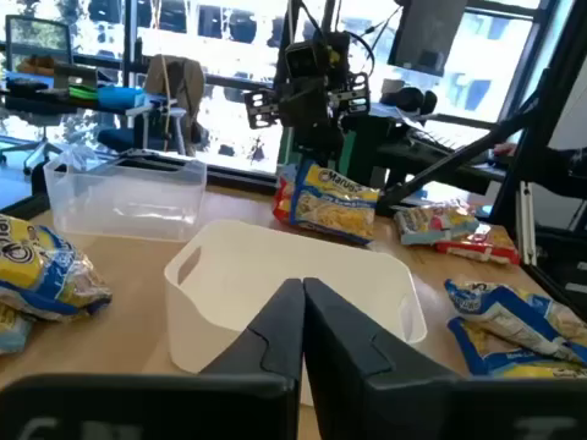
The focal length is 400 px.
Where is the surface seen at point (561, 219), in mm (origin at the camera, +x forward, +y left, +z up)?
(3410, -2199, 4)

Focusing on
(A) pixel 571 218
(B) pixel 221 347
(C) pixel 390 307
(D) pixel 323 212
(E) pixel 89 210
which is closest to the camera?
(B) pixel 221 347

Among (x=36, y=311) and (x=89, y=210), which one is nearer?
(x=36, y=311)

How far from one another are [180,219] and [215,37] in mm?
3012

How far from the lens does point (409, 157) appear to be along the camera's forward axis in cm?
111.0

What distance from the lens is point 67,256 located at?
345mm

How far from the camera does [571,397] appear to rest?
37 millimetres

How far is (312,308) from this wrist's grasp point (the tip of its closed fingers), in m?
0.023

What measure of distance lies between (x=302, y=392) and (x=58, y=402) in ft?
0.982

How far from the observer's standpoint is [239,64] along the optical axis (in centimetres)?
318.7

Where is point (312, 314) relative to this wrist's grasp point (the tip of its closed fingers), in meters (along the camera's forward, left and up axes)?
(-0.024, -0.003, 0.000)

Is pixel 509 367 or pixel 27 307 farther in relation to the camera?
pixel 509 367

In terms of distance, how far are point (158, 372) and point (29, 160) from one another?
3.494m

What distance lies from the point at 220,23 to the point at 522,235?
3019 mm

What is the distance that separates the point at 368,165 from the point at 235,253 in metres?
0.849

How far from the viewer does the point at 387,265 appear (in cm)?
40.5

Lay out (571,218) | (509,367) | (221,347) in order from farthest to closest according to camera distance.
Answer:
(571,218) > (509,367) > (221,347)

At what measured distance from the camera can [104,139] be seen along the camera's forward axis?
2555 mm

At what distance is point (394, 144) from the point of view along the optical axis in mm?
1158

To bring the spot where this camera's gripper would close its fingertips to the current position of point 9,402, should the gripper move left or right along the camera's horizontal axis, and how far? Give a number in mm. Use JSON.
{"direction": "left", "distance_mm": 27}

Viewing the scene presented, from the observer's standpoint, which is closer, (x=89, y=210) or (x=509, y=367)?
(x=509, y=367)

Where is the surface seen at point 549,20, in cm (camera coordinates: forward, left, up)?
(328.5, -201.7, 158.1)

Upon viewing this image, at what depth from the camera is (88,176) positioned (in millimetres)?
484

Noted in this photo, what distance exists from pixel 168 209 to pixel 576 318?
45.8 cm

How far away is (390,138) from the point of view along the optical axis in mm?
1177

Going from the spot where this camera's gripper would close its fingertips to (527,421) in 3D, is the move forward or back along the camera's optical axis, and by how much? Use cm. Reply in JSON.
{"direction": "back", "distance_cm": 7.3}

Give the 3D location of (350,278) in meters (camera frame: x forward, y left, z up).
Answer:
(0.413, -0.058, -0.060)
